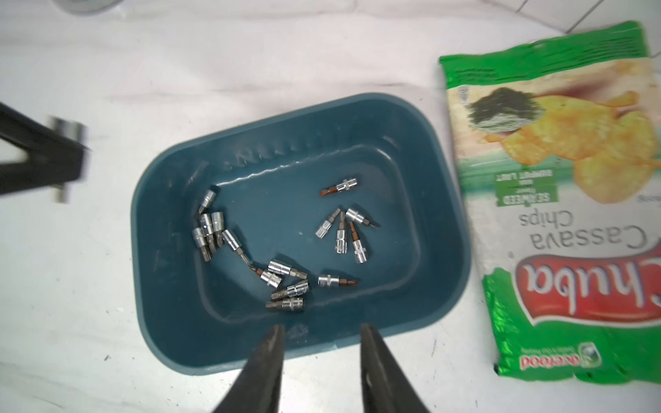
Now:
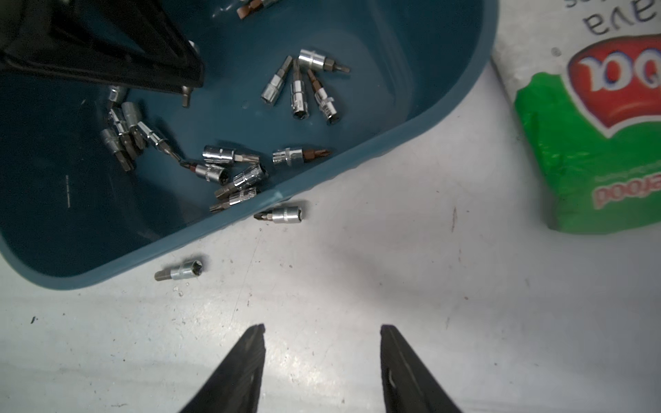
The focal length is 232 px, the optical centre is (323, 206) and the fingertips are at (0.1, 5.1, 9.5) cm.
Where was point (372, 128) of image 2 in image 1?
[389, 272]
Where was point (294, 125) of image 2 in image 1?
[334, 256]
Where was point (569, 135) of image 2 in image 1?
[511, 314]
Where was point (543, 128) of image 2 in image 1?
[497, 305]
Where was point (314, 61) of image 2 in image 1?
[356, 218]
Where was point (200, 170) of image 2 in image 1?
[265, 277]
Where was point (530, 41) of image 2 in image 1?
[496, 243]
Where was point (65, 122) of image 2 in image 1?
[171, 221]
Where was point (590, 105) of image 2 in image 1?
[525, 299]
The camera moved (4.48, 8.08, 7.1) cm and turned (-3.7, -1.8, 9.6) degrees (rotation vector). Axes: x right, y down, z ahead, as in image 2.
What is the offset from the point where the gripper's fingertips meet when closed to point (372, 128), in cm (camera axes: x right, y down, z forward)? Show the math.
Same point in image 1: (389, 272)
Lens distortion: small, but non-square pixels can throw off triangulation
Estimated depth ≈ 15.5 cm
Right of the camera ≈ 3.3 cm
Down from the camera ≈ -4.9 cm
From the fingertips = (right, down, depth) − fingertips = (3.3, -4.9, 15.5) − (0.1, 5.1, 9.5) = (3.2, -10.0, 6.0) cm
Between the fingers? no
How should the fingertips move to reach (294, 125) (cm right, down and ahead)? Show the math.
Same point in image 1: (334, 256)
Lens distortion: small, but non-square pixels can throw off triangulation
Estimated depth ≈ 16.2 cm
Right of the camera ≈ -2.1 cm
Down from the camera ≈ -5.3 cm
From the fingertips = (right, down, depth) − fingertips = (-2.1, -5.3, 16.2) − (0.1, 5.1, 9.5) = (-2.2, -10.4, 6.7) cm
Between the fingers? no
